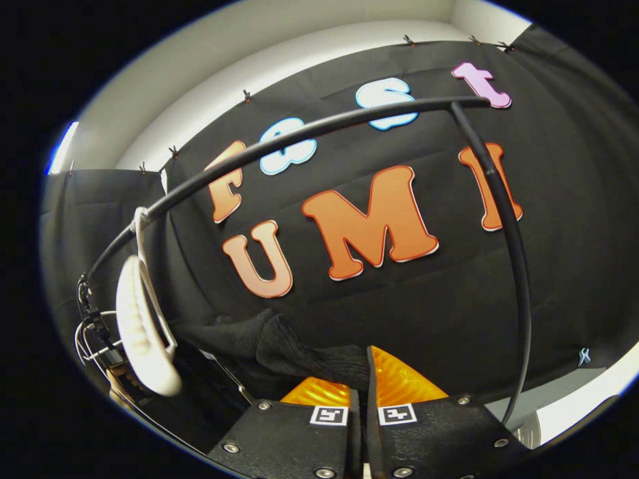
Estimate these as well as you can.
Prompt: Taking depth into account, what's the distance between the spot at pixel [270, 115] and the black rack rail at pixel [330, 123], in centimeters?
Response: roughly 78.1 cm

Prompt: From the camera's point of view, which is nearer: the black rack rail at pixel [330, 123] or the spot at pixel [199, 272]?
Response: the black rack rail at pixel [330, 123]

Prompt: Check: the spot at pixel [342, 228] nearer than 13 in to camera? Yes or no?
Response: no

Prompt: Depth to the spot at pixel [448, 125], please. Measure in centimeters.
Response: roughly 49.1 cm

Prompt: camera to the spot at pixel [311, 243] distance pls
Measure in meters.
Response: roughly 0.729 m

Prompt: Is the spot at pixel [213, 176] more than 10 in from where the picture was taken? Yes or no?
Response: no

